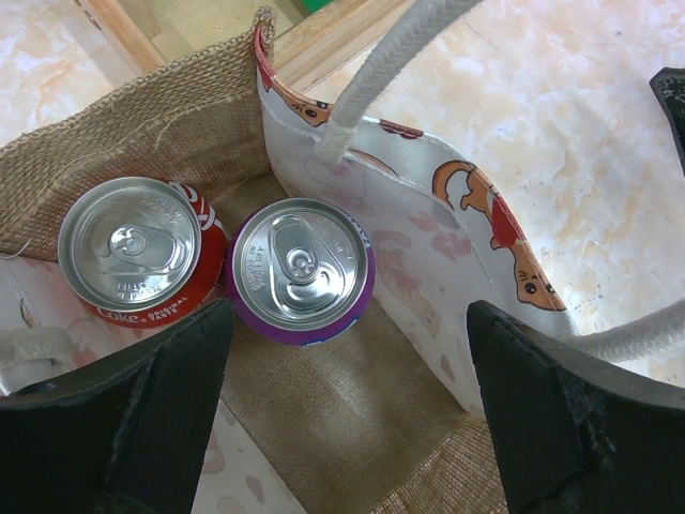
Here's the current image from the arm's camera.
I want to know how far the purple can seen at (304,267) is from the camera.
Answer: 16.9 cm
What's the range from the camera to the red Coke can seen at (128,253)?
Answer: 16.0 cm
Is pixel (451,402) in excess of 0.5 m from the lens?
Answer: No
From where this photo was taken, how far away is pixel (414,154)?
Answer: 15.6 cm
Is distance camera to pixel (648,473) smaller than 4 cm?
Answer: No
